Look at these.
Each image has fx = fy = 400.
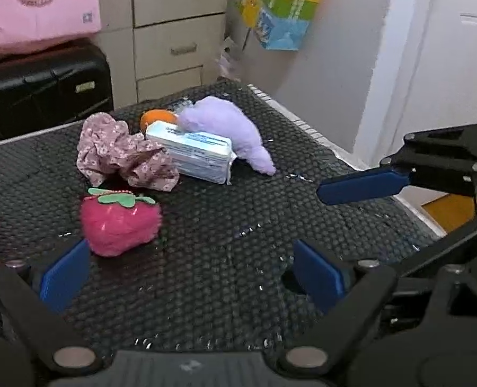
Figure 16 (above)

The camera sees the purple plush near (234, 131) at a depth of 367 mm.
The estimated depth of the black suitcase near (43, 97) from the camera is 830 mm.
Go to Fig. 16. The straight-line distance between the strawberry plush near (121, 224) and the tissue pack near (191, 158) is 100 mm.
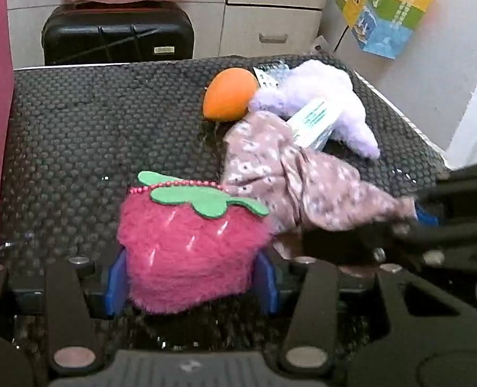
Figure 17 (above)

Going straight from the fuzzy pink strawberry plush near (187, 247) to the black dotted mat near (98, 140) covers 167 mm.
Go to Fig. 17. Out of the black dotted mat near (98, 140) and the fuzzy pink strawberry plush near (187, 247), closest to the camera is the fuzzy pink strawberry plush.
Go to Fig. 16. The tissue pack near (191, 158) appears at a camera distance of 355 mm.
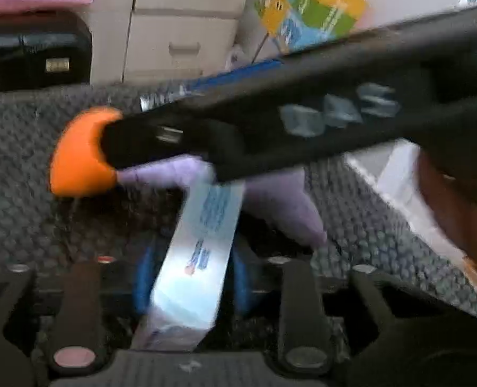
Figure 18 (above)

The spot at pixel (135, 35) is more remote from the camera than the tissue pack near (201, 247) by 838 mm.
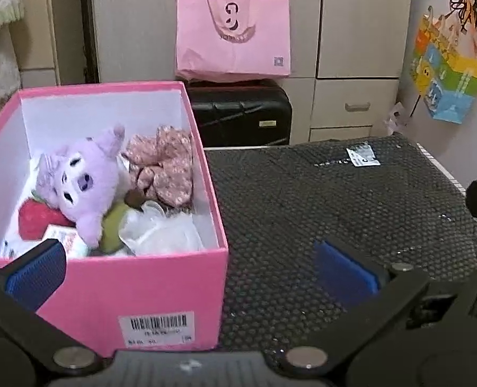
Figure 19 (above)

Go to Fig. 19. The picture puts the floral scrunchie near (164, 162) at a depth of 394 mm.
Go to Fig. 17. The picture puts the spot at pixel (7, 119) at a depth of 253 mm.
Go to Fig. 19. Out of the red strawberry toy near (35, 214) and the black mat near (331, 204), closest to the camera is the red strawberry toy.
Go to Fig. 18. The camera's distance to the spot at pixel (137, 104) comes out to 261 mm.
